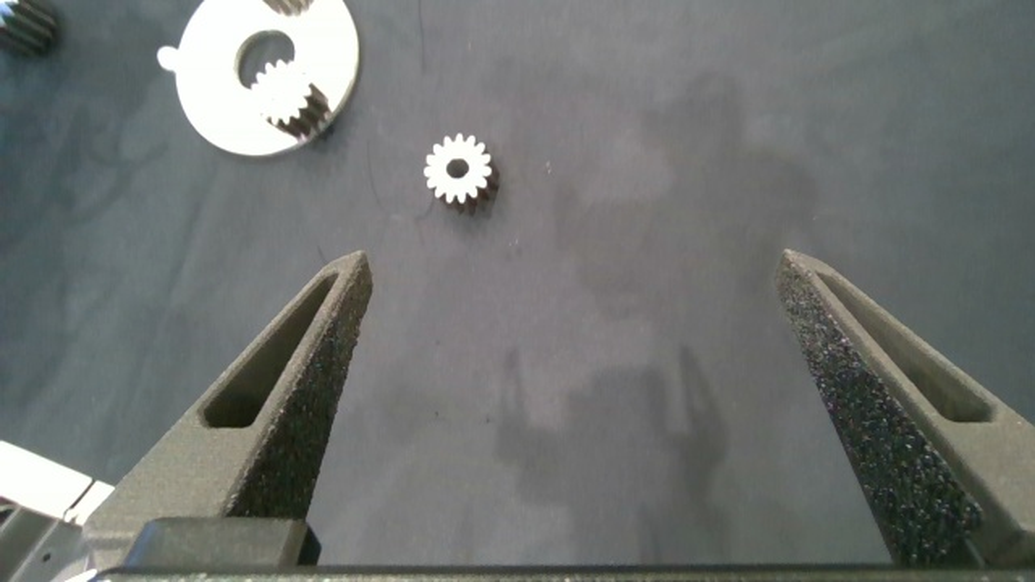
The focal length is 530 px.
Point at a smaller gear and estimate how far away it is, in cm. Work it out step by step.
Pixel: (458, 170)
Endpoints: (454, 140), (465, 204)
Size in pixels = √((465 - 454)² + (204 - 140)²) = 65 px
Physical size ≈ 4.0 cm
Distance = focal length × physical size / size in pixels = 530 × 4.0 / 65 = 32.6 cm
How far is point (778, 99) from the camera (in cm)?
31.7
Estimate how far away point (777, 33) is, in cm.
32.2
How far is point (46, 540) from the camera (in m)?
0.42
